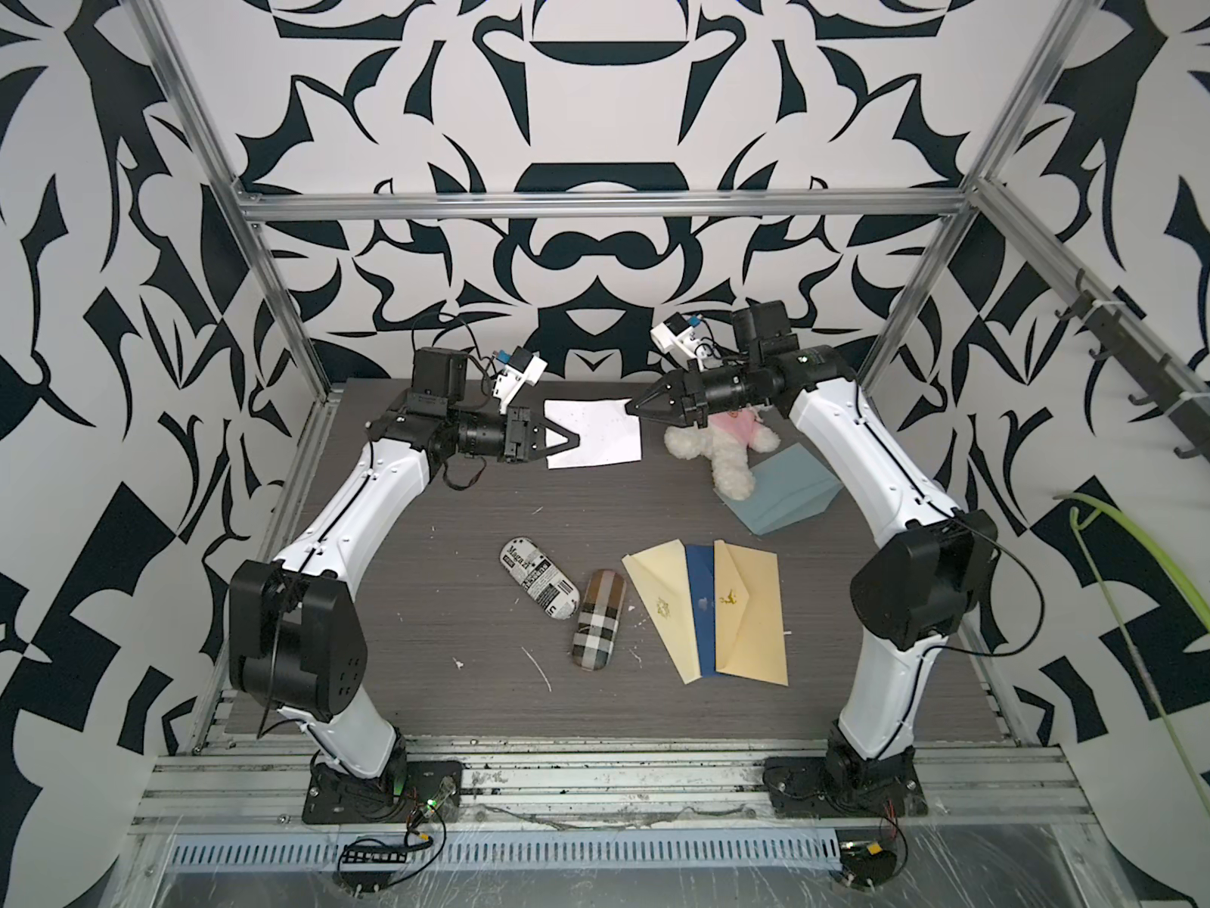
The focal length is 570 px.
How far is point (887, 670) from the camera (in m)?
0.577
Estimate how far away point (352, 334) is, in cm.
115.0
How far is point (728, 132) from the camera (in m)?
0.873
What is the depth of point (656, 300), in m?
1.111
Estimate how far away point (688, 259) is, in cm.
103.8
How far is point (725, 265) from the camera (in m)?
1.050
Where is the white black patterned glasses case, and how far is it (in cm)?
(530, 567), 92.2 cm
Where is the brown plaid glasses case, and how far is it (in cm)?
(596, 628), 85.9 cm
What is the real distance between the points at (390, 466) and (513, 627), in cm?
43.9
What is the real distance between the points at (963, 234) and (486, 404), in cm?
86.2
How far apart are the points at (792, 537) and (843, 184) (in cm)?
59.5
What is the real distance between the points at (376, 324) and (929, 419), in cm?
107.7
